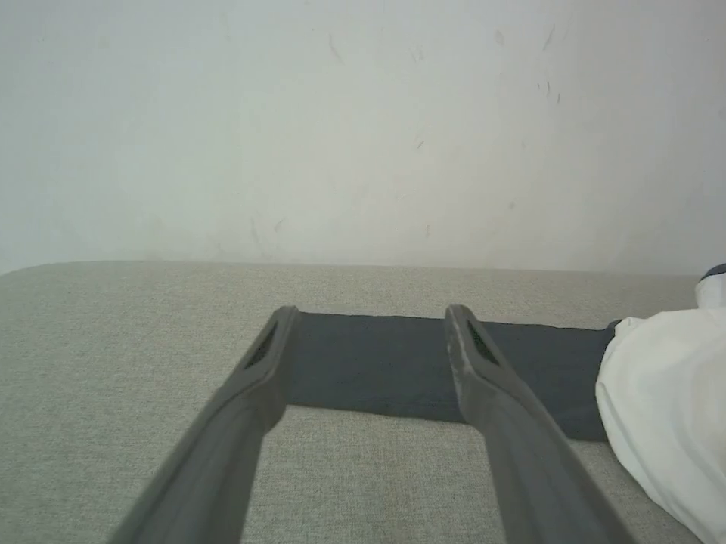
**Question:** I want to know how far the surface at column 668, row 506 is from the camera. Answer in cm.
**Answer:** 19 cm

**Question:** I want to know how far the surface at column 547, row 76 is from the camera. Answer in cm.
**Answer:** 46 cm

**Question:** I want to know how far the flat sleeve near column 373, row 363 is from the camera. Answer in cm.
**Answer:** 29 cm

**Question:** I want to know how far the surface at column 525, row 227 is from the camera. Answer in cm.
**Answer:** 58 cm

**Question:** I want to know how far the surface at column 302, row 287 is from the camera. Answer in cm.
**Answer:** 40 cm

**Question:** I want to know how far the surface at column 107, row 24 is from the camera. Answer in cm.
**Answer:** 43 cm

